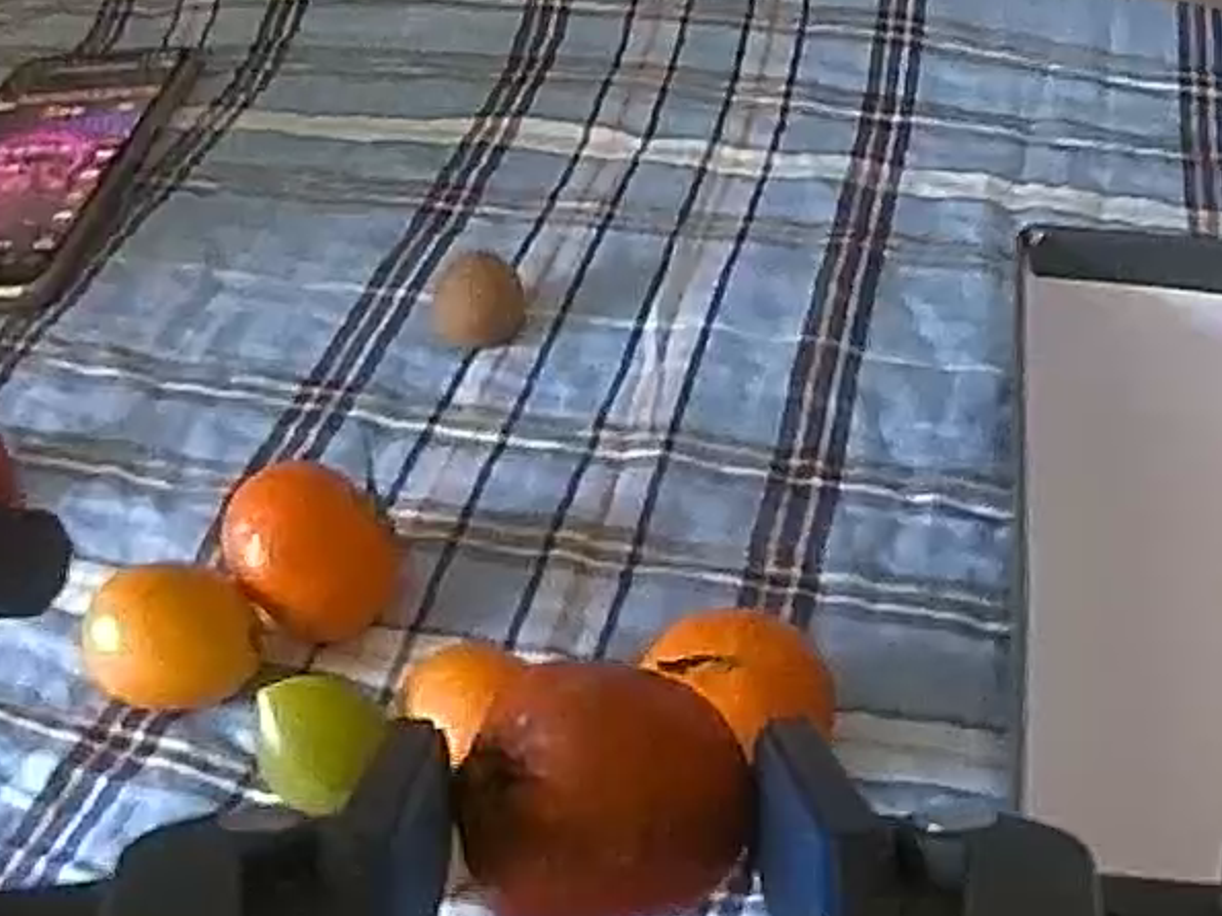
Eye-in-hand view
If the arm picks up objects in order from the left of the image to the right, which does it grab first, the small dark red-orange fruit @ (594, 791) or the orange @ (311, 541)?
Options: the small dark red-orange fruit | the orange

the orange

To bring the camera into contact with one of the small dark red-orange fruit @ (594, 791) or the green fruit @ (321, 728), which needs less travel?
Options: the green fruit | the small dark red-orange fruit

the small dark red-orange fruit

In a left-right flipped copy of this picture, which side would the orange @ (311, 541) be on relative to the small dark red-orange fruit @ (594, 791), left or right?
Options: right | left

right

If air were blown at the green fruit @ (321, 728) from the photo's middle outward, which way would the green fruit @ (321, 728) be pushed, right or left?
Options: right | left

left

